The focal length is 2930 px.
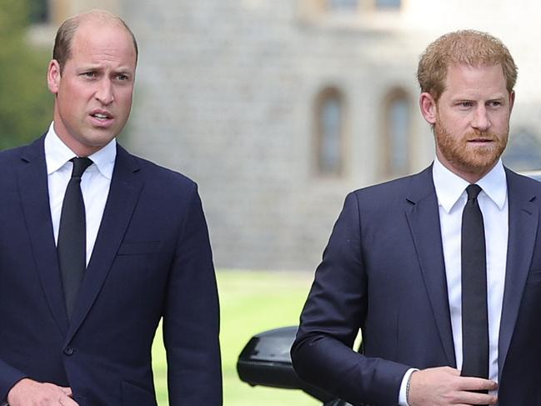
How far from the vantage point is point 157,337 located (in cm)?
2831

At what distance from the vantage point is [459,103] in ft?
23.9

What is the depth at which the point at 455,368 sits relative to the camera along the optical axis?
7113mm

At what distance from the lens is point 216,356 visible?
7.87m

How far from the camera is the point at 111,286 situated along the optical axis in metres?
7.54

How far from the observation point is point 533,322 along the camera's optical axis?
23.7 ft

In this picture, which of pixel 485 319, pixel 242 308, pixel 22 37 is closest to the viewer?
pixel 485 319

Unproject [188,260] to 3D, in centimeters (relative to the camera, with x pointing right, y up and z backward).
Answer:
(-22, -15, -782)

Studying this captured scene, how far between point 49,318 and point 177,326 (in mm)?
488

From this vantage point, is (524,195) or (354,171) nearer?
(524,195)

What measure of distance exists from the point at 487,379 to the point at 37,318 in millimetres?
1177

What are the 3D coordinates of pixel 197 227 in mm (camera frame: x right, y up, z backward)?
(-196, -65, -7910)

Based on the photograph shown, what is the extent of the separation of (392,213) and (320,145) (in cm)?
4814

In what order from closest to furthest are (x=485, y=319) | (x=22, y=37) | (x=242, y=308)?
1. (x=485, y=319)
2. (x=242, y=308)
3. (x=22, y=37)

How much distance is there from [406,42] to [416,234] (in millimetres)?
47639

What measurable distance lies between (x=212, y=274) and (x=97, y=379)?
0.55m

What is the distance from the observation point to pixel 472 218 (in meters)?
7.41

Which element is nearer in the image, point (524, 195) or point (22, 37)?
point (524, 195)

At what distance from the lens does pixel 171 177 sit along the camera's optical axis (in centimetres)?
799

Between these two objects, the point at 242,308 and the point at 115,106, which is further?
the point at 242,308

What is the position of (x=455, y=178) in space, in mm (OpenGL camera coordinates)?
(474, 62, -7500)

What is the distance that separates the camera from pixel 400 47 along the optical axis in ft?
180

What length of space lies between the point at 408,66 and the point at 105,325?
47.5 m
